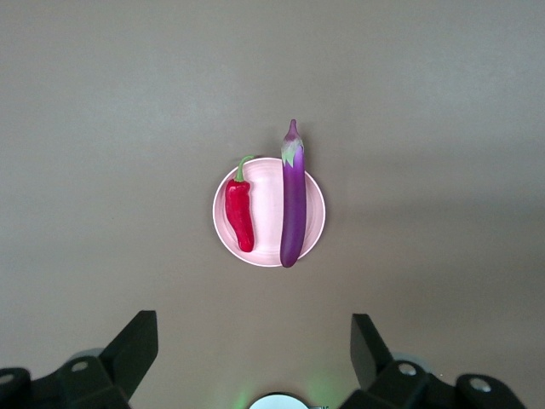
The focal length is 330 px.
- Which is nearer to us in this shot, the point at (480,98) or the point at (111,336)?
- the point at (480,98)
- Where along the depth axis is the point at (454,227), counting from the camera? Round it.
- 24 in
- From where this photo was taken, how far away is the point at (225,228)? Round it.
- 24 in
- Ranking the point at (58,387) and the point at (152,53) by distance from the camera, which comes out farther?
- the point at (152,53)
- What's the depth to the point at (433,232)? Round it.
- 24 in
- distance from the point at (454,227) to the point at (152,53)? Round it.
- 24 in
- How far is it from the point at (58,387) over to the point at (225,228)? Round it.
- 20 in
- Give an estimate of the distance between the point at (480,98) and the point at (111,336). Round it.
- 33 in
